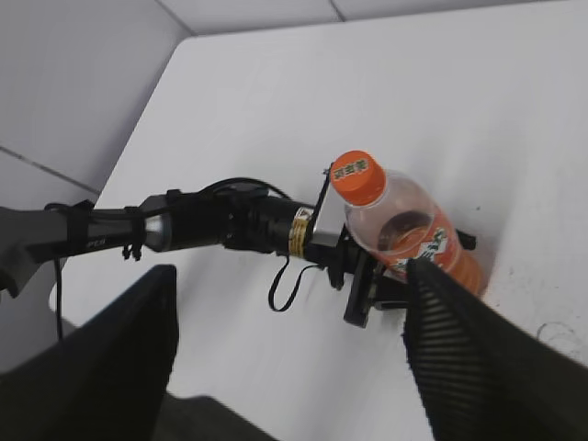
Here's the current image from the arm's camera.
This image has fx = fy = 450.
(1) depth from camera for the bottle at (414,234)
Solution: roughly 292 mm
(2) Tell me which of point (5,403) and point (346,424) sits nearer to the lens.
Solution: point (5,403)
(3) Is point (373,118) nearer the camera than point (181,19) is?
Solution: yes
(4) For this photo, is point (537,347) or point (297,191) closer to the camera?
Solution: point (537,347)
